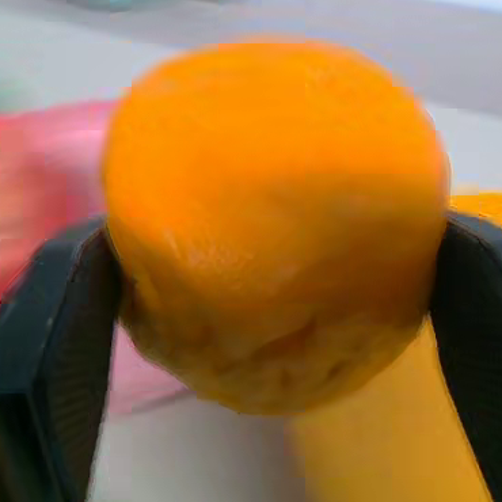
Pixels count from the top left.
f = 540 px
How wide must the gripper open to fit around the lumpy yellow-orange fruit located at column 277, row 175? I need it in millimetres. 51mm, roughly.
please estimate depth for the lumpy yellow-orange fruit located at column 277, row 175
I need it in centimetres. Close to 7.4cm.
